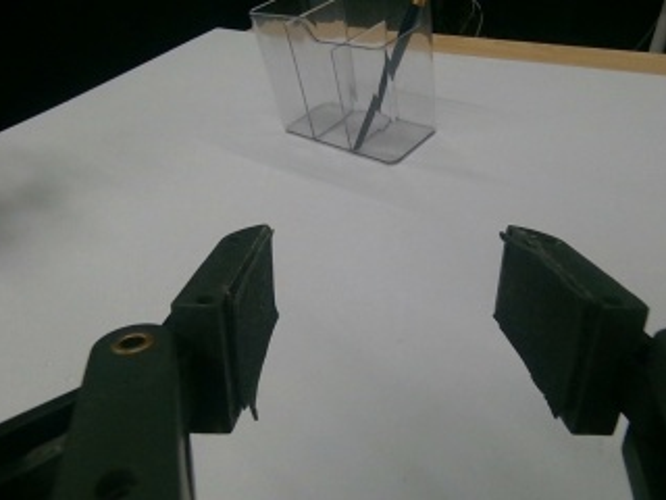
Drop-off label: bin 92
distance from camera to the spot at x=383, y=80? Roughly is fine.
The camera is separated from the spot at x=383, y=80 by 29cm.
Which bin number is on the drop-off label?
The drop-off label says bin 92.
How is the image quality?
The image is rather dim and a little soft.
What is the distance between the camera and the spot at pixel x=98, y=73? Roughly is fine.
The distance between the camera and the spot at pixel x=98, y=73 comes out to 85cm.
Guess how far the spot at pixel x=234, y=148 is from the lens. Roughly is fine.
From the lens, the spot at pixel x=234, y=148 is about 40cm away.
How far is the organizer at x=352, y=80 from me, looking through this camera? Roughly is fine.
The depth of the organizer at x=352, y=80 is 30cm.
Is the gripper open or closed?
The gripper is open, with a wide gap between its jaws.
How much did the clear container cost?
I can't tell its price from a photo.
